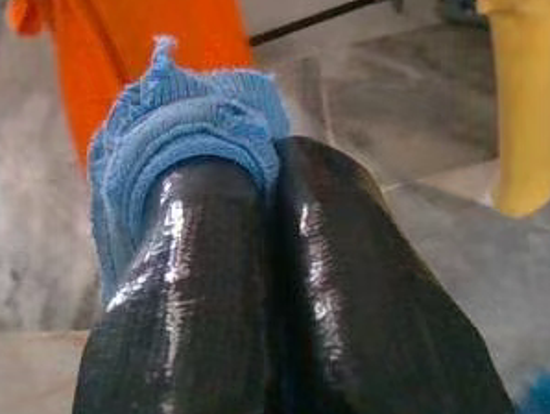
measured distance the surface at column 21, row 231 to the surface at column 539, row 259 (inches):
27
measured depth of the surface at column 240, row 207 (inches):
3
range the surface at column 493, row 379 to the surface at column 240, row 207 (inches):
1
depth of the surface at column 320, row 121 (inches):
44
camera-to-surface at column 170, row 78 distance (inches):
4
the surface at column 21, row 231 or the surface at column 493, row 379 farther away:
surface at column 21, row 231
